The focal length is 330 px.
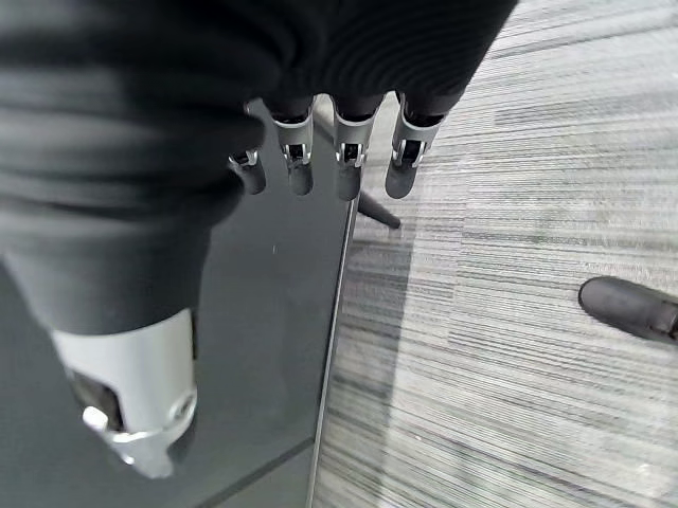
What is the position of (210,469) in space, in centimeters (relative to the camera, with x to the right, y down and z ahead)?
(-10.1, 18.1, 30.4)

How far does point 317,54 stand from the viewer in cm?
6.4

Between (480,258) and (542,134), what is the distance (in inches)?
8.52

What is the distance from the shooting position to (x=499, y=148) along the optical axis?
22.35 inches

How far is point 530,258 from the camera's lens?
52.3 centimetres

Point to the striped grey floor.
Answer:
[530,318]

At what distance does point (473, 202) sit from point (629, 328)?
27.9cm

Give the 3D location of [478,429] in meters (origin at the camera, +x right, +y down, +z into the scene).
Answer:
(0.247, 0.253, 0.532)

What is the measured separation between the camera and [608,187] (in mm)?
481

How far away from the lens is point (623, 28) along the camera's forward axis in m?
0.489

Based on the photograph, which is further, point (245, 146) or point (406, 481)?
point (406, 481)

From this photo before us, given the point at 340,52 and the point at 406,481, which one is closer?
the point at 340,52

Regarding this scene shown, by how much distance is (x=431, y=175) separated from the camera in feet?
2.061

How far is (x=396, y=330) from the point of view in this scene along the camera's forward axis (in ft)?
2.059

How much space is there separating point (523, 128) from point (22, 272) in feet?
2.189

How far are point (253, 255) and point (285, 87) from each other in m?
0.253

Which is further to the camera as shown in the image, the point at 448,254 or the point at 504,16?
the point at 448,254

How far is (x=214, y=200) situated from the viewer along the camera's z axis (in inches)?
2.45
